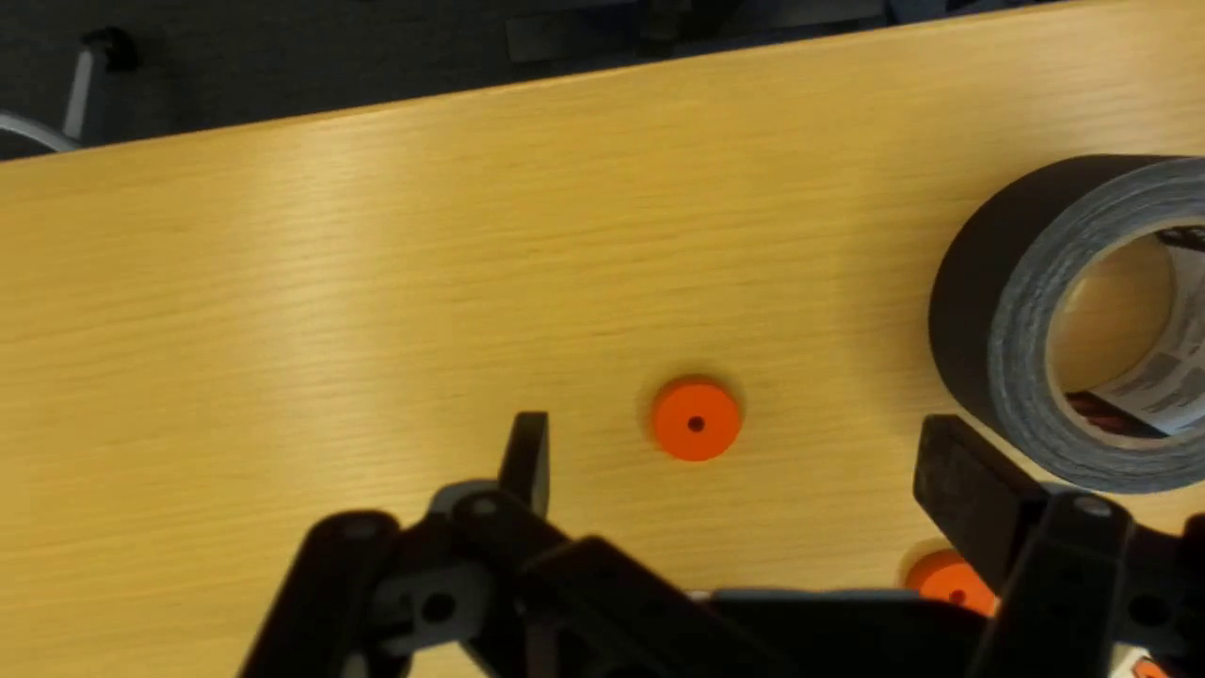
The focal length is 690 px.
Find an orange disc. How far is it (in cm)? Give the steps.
Position in the image: (697, 411)
Edges: (652, 420), (741, 420)
Size in the image = 741 − 652 = 89 px
Physical size ≈ 3.8 cm
Distance from the camera = focal length × physical size ÷ size in the image = 690 × 3.8 ÷ 89 = 29.5 cm
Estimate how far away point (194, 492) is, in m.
0.315
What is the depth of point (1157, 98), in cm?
26.3
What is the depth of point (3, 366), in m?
0.299
